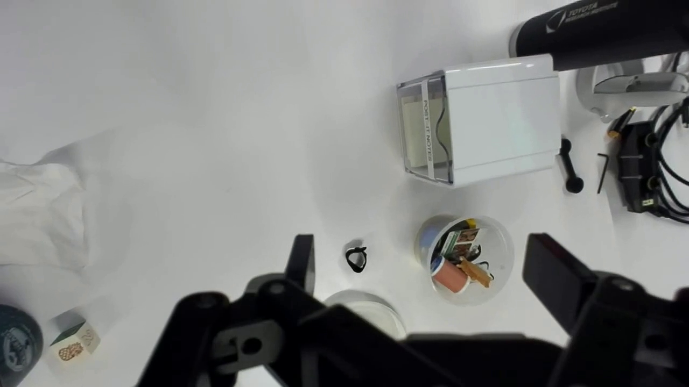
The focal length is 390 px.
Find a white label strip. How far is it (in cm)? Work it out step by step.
Pixel: (424, 84)
Endpoints: (424, 80), (431, 179)
Size in the image = sqrt((431 - 424)^2 + (179 - 80)^2) = 99 px
Real size: about 10.0 cm
Depth = focal length * real size / size in the image = 390 * 10.0 / 99 = 39.4 cm
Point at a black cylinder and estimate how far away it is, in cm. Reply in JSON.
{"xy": [604, 31], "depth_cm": 37.9}
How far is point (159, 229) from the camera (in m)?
0.462
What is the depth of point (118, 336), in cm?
47.3
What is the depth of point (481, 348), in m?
0.093
